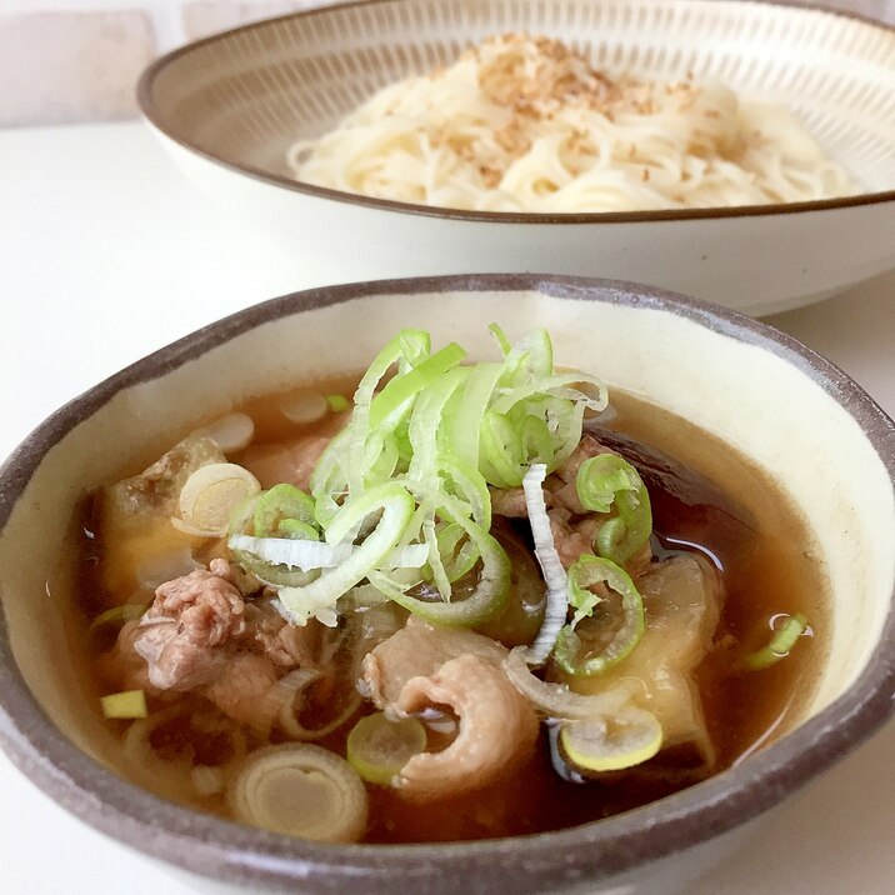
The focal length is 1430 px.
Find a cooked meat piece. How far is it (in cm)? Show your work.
Pixel: (214, 641)
Endpoints: (119, 639), (326, 644)
Apparent span = sqrt((326 - 119)^2 + (644 - 639)^2) = 207 px
Physical span ≈ 3.3 cm
Depth = focal length * physical span / apparent span = 1430 * 3.3 / 207 = 22.8 cm
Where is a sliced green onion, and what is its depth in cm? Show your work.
Pixel: (545, 563)
Endpoints: (538, 465), (545, 660)
Apparent span = sqrt((545 - 538)^2 + (660 - 465)^2) = 195 px
Physical span ≈ 3.1 cm
Depth = focal length * physical span / apparent span = 1430 * 3.1 / 195 = 22.7 cm
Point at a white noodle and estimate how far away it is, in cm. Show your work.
Pixel: (568, 140)
Endpoints: (293, 145), (848, 175)
Apparent span = sqrt((848 - 293)^2 + (175 - 145)^2) = 556 px
Physical span ≈ 15.6 cm
Depth = focal length * physical span / apparent span = 1430 * 15.6 / 556 = 40.1 cm
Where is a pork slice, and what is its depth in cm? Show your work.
Pixel: (476, 734)
Endpoints: (430, 800), (499, 668)
Apparent span = sqrt((499 - 430)^2 + (800 - 668)^2) = 149 px
Physical span ≈ 2.2 cm
Depth = focal length * physical span / apparent span = 1430 * 2.2 / 149 = 21.1 cm
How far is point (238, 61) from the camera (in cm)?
42.1
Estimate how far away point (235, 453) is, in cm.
26.6
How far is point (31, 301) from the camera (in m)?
0.359
